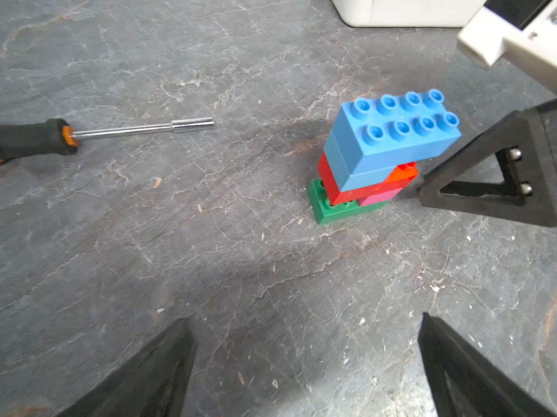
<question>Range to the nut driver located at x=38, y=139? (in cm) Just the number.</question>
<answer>17.3</answer>
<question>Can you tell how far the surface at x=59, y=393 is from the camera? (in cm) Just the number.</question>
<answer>14.3</answer>
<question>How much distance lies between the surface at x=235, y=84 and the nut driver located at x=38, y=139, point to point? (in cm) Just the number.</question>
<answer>15.6</answer>
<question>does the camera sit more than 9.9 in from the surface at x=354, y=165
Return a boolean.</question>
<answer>false</answer>
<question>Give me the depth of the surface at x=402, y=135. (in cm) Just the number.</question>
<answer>10.9</answer>
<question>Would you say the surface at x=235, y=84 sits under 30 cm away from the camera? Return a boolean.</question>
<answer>true</answer>
